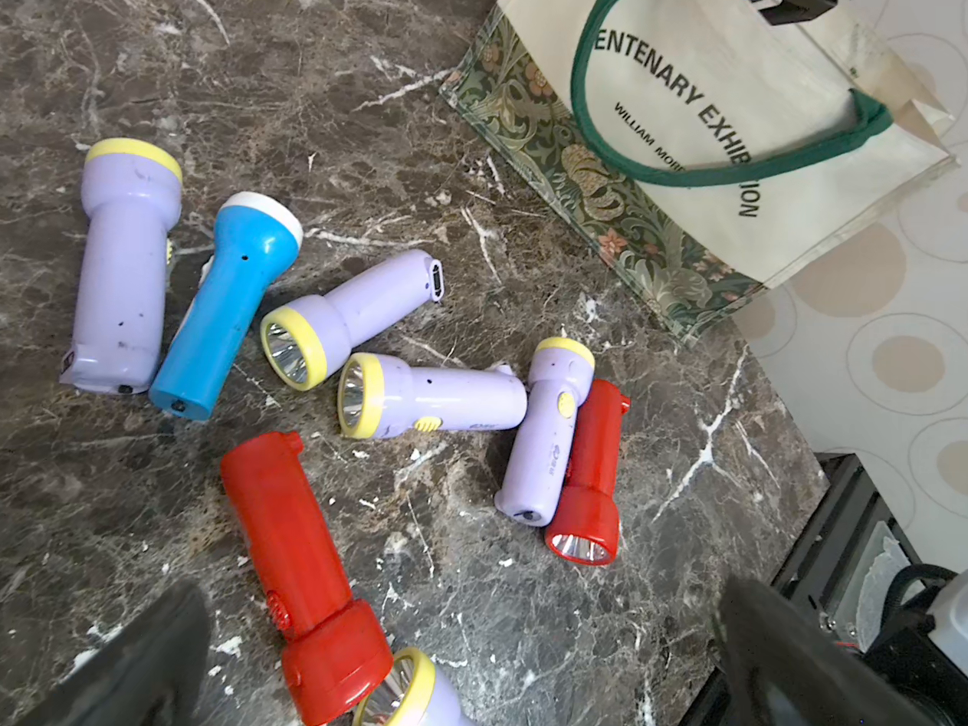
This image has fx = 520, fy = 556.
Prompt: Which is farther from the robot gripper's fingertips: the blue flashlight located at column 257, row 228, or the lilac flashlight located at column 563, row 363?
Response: lilac flashlight

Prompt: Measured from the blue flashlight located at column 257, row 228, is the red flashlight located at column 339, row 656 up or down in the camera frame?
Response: down

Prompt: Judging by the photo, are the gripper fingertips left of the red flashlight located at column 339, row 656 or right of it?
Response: right

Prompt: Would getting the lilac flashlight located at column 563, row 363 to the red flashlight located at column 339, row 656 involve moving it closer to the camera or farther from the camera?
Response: closer

